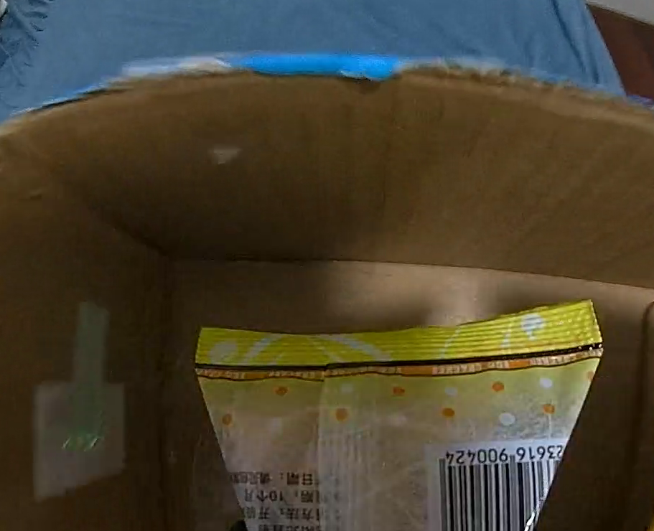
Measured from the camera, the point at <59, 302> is 9.0 cm away.
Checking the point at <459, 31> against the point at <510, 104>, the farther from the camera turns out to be the point at <459, 31>.
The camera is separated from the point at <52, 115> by 6.2 cm.
